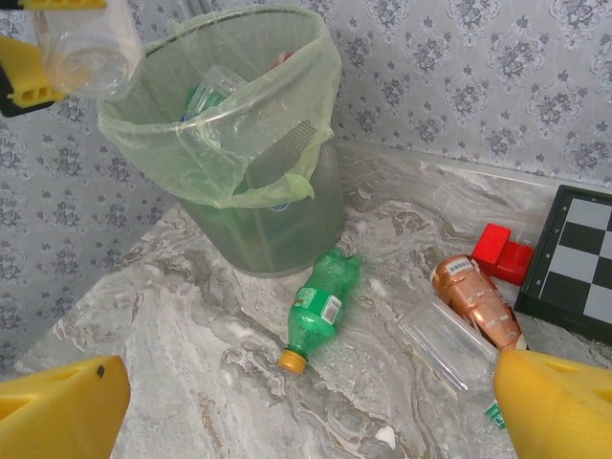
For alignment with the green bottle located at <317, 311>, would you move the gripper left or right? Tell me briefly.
Should be right.
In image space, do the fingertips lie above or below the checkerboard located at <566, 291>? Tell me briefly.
In the 2D image, the fingertips are below the checkerboard located at <566, 291>.
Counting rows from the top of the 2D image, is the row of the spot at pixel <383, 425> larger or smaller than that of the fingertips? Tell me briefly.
The row number is larger for the spot at pixel <383, 425>.
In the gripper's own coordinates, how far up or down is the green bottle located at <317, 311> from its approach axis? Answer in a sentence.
The up/down offset of the green bottle located at <317, 311> from the tool axis, in the gripper's frame, is 19.6 cm down.
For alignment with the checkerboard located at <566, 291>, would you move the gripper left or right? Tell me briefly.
Should be right.
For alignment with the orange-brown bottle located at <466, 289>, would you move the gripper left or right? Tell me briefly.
Should be right.
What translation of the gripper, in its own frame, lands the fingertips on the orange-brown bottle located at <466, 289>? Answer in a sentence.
Go 17.2 cm to the right, 15.8 cm down and 26.7 cm forward.
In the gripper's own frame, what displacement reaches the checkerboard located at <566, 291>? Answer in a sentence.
The hand-frame displacement from the fingertips to the checkerboard located at <566, 291> is 27.7 cm to the right, 15.6 cm down and 25.9 cm forward.
